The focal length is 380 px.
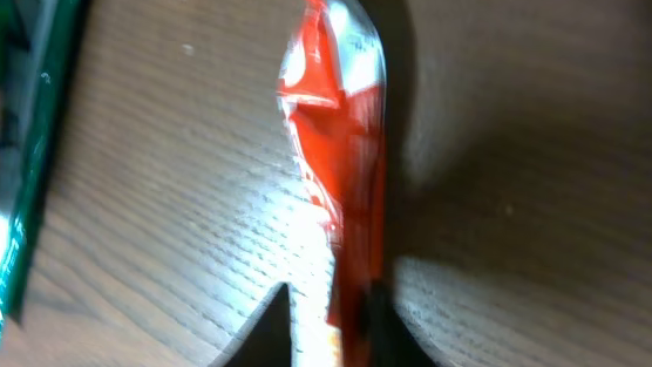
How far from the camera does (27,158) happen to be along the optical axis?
141 mm

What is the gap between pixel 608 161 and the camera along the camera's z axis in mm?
91

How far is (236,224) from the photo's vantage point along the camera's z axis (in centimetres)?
12.6

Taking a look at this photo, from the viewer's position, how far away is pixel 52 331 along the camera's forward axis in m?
0.164

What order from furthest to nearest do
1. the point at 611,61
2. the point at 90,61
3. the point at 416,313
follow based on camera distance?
the point at 90,61 > the point at 416,313 > the point at 611,61

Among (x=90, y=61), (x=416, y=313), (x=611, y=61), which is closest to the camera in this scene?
(x=611, y=61)

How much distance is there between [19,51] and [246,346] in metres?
0.134

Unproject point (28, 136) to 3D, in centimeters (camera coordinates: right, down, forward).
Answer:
(-11.0, -1.7, 13.8)

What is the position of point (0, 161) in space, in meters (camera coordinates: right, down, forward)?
(-0.121, -0.008, 0.139)

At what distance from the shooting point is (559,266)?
99 millimetres

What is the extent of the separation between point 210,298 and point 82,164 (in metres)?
0.071

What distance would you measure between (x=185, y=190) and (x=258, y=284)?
0.133ft

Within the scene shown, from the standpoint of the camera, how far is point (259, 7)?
0.112m

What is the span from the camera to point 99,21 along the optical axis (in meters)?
0.130

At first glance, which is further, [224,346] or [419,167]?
[224,346]

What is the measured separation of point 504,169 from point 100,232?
14.3cm

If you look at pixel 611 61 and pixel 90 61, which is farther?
pixel 90 61

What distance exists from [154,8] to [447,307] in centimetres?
13.1

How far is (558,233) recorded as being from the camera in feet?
0.320

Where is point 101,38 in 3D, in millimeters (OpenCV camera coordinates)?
(-79, -51, 131)

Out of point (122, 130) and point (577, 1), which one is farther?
point (122, 130)

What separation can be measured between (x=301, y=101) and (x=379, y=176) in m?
0.027

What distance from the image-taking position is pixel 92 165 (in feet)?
0.464
